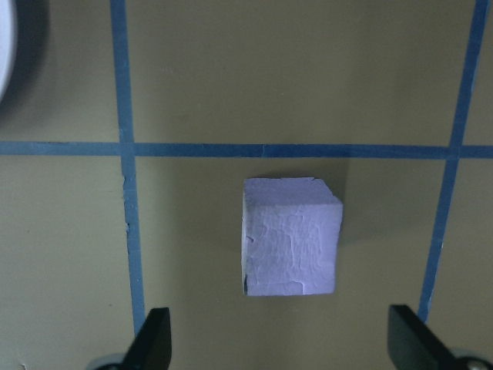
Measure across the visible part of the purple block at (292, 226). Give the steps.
Physical size ≈ 8.1 cm
Edges: (292, 178), (292, 295)
Size in the image = 295 - 178 = 117 px
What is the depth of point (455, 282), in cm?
29.6
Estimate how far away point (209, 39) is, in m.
0.236
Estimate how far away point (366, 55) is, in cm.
24.2
